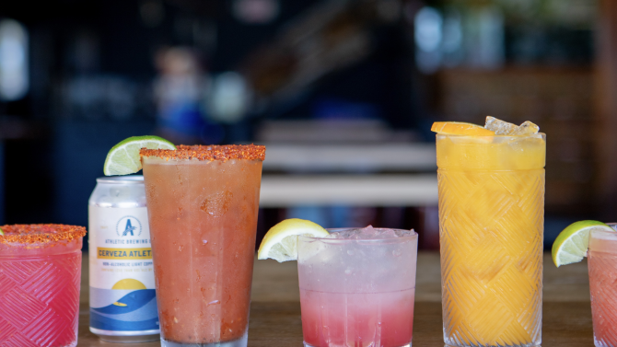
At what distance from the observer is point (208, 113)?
10.4 metres

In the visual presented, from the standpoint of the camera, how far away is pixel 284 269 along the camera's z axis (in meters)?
1.31

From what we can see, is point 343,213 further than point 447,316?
Yes

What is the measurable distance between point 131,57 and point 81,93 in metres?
0.87

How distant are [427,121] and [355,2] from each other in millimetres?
4552

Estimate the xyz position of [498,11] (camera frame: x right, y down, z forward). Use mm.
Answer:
(2098, -1789, 8843)

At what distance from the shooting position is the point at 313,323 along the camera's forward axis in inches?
28.9

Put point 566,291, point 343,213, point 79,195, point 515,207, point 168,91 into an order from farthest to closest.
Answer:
1. point 168,91
2. point 79,195
3. point 343,213
4. point 566,291
5. point 515,207

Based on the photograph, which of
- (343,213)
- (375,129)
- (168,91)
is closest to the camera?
(343,213)

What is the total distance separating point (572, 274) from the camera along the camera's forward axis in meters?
1.23

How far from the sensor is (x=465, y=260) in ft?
2.41

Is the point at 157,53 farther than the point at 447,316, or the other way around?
the point at 157,53

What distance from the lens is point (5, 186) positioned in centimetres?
866

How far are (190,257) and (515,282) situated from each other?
0.96 feet

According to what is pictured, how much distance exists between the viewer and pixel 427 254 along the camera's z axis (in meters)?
1.45

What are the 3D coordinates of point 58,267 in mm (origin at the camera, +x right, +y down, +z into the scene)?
(-232, 87, 746)

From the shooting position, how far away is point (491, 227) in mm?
725

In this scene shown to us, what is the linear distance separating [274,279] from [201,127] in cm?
664

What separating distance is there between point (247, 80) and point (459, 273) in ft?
32.4

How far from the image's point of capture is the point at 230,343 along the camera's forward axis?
73 cm

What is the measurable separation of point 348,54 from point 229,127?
11.1 feet

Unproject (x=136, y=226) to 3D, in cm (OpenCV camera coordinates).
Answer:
(-17, 5, 81)

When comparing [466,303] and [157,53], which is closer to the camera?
[466,303]
